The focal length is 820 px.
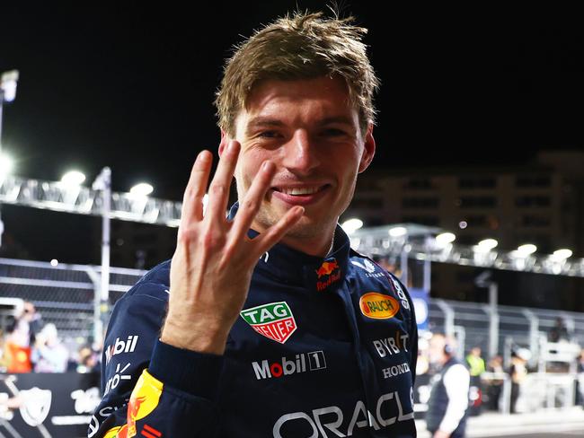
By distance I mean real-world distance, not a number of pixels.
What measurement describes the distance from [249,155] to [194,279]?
55 cm

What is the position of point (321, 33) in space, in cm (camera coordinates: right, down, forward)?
(7, -46, 202)

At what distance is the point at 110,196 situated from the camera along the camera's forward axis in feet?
60.9

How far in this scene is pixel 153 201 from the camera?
1997cm

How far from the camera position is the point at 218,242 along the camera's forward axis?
1380mm

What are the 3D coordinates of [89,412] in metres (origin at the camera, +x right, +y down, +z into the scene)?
(-2.63, 2.51, 10.64)

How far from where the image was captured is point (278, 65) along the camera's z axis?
189cm

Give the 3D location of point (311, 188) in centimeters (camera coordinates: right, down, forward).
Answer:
(4, -7, 188)

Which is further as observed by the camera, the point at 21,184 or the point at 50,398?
the point at 21,184

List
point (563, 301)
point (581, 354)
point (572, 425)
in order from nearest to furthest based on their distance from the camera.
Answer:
point (572, 425)
point (581, 354)
point (563, 301)

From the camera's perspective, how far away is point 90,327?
12820 millimetres

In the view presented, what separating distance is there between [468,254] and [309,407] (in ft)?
84.9

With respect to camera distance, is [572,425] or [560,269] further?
[560,269]

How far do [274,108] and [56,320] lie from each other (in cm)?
1178

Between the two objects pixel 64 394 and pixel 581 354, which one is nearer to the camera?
pixel 64 394

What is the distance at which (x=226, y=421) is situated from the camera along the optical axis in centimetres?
169

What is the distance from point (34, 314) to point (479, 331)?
10.7 metres

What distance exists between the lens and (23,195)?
17.5 m

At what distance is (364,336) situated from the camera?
2062mm

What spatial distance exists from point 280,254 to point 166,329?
1.83ft

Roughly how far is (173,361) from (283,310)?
541mm

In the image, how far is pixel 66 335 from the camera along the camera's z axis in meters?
13.0

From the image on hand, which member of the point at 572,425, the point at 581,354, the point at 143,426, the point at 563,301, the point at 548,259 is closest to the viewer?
the point at 143,426
